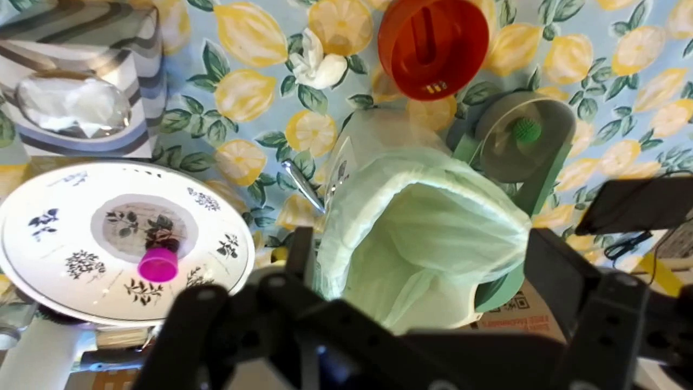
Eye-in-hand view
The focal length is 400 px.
Of the two, the crumpled white napkin at (318, 62) and the spot at (33, 314), the farther is the spot at (33, 314).
The pink cup at (157, 265) sits 63cm from the camera.
Comparing the white patterned plate at (65, 292) with the spot at (357, 192), the nearer to the camera is the spot at (357, 192).
The spot at (254, 202) appears at a camera distance of 63cm.
Given the spot at (547, 108) and the spot at (45, 309), the farther one from the lens is the spot at (45, 309).
The distance from the camera to the spot at (482, 99) comes out to 59cm.
